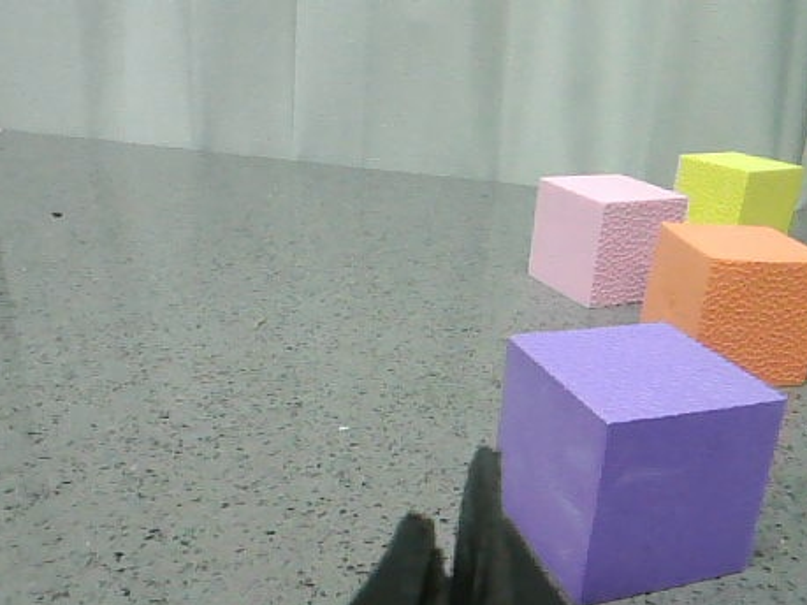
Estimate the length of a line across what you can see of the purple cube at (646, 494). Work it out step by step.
Actual size ~ 8.3 cm
Endpoints: (636, 326), (653, 589)
Size in pixels = sqrt((653 - 636)**2 + (589 - 326)**2) = 264 px
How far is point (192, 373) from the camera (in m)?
0.361
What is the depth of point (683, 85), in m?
0.728
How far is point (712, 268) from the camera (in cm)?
36.9
